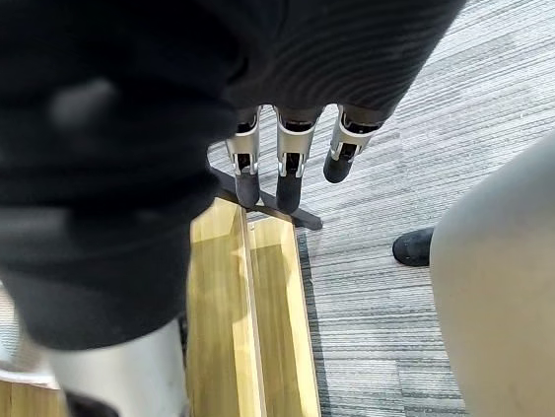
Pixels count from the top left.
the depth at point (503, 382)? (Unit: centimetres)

13

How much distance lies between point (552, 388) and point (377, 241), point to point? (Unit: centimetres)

47

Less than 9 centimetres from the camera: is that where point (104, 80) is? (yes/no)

Yes

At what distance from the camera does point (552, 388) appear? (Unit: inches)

4

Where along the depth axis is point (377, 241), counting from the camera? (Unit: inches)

22

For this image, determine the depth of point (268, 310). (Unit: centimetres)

53

